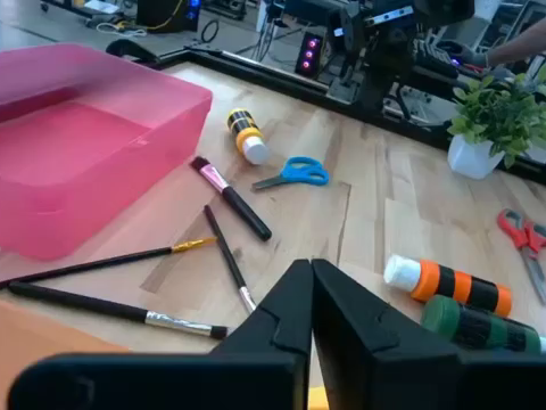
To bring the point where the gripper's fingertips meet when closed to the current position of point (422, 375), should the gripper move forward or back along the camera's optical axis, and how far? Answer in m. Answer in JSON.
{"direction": "back", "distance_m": 0.068}

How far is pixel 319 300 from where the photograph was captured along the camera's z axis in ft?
0.281

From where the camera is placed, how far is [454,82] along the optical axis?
1042 millimetres

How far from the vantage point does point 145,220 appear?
30.7cm

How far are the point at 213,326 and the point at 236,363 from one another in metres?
0.211

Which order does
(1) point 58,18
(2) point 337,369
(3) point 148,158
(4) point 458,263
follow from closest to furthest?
1. (2) point 337,369
2. (3) point 148,158
3. (4) point 458,263
4. (1) point 58,18

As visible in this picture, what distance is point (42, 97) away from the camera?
412 mm

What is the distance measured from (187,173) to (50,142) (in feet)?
0.446

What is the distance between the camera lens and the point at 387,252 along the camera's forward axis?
1.182 feet

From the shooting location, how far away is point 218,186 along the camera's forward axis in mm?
367

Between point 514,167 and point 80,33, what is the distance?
4051mm

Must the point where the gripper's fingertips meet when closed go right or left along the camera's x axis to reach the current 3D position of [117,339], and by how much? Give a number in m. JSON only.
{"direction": "left", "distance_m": 0.102}

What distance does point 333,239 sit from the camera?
1.159ft

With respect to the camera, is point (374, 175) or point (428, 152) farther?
point (428, 152)

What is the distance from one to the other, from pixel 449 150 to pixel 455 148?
25 millimetres

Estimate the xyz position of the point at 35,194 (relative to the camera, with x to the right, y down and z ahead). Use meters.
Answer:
(-0.133, -0.006, 0.206)

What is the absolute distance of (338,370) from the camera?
7.5cm

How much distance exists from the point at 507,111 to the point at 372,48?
9.38 inches

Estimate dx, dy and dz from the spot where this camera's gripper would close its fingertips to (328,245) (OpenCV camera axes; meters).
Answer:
(0.040, 0.018, 0.235)

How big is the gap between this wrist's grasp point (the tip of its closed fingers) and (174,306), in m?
0.161

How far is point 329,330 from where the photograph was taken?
8.0cm

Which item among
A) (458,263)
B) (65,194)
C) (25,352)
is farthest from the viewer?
(458,263)

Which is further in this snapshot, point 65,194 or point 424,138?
point 424,138

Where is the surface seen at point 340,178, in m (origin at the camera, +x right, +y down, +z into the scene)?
(0.086, -0.034, 0.468)

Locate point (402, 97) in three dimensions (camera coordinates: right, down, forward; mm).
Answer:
(254, -211, 722)

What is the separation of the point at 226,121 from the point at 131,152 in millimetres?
265
